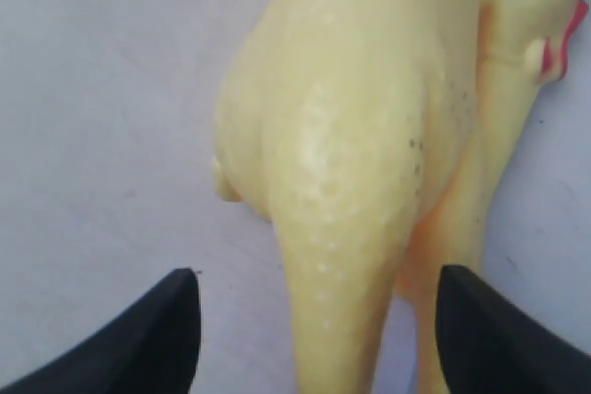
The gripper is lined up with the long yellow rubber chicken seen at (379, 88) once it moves 0.5in right and 2.0in up.
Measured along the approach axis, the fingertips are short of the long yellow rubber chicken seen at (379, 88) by 0.2in.
